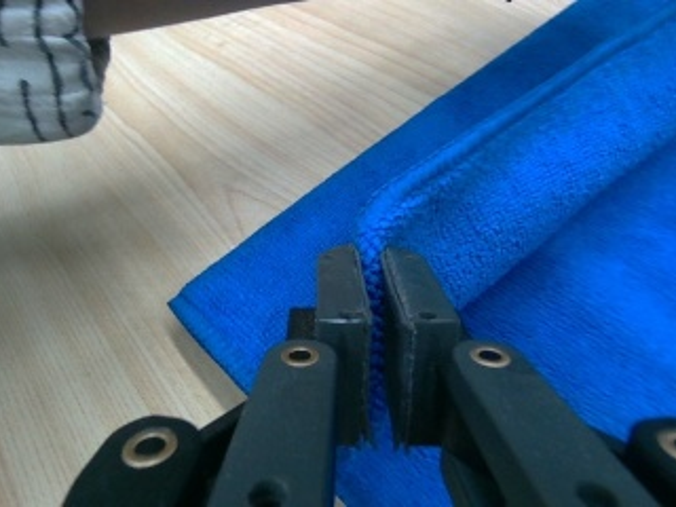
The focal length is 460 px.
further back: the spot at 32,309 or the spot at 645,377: the spot at 32,309
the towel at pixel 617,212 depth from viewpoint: 6.8 inches
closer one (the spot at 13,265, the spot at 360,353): the spot at 360,353
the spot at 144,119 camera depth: 9.7 inches
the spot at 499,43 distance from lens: 10.1 inches
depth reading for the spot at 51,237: 7.9 inches
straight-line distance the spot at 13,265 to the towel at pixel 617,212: 9.7 inches
